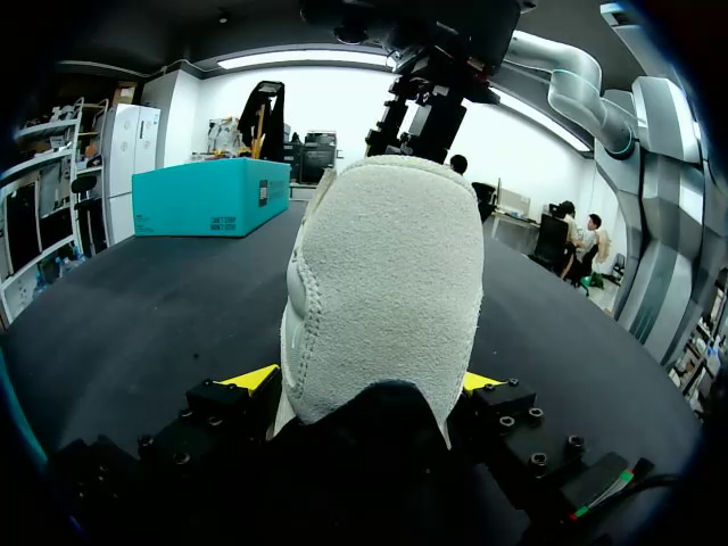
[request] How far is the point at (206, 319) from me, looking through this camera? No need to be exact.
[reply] 171 mm
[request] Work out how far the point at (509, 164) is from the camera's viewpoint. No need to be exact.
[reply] 2853 mm
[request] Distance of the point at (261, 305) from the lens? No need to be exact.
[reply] 204 mm
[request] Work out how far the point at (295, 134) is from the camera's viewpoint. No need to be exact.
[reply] 2338 mm
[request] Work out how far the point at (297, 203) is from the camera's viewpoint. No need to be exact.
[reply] 823 mm
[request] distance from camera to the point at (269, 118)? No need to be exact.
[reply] 1906 mm
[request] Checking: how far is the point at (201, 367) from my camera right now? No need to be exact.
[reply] 124 mm
